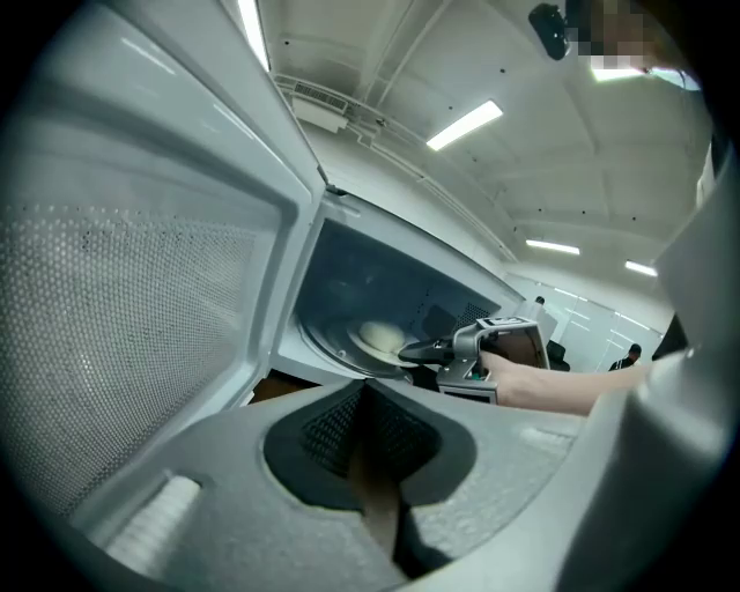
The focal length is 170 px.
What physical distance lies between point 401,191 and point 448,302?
11.761 ft

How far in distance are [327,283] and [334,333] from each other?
0.633 feet

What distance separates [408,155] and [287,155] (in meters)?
3.727

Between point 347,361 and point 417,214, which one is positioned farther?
point 417,214

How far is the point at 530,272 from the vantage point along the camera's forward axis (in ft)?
11.874

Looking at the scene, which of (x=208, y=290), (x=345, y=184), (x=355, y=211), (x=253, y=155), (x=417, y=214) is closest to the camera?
(x=253, y=155)

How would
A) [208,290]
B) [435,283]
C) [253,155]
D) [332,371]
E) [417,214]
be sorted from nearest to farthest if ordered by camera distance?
[253,155] < [208,290] < [332,371] < [435,283] < [417,214]

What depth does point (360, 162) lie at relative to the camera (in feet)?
9.441

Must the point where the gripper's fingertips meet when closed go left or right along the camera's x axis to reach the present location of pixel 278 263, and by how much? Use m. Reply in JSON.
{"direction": "left", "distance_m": 0.080}

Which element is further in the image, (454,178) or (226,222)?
(454,178)

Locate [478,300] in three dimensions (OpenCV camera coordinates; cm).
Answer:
(19.6, 1.0, 28.0)

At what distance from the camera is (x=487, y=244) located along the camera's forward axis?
13.091 ft

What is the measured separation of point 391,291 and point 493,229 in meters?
4.475

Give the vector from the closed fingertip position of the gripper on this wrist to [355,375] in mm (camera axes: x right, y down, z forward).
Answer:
(-26, 62, 125)

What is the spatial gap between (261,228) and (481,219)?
450.8 cm

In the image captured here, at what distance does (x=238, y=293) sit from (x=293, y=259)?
2.29 inches

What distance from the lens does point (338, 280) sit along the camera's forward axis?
0.456m

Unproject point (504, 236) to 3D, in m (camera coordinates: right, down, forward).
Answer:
(3.450, -1.467, 3.634)

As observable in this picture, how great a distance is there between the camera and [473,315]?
28.2cm

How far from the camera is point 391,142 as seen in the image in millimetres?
2576

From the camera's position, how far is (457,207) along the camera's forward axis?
10.858ft

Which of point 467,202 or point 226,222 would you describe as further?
point 467,202

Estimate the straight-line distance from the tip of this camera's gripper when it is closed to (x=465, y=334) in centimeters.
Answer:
12.2

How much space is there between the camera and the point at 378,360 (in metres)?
0.270

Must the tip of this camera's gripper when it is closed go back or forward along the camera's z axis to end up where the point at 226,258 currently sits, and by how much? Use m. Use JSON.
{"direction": "back", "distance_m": 0.025}

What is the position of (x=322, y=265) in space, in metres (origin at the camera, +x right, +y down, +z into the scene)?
(-0.117, -0.074, 0.434)

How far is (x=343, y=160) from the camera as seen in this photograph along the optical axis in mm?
2809
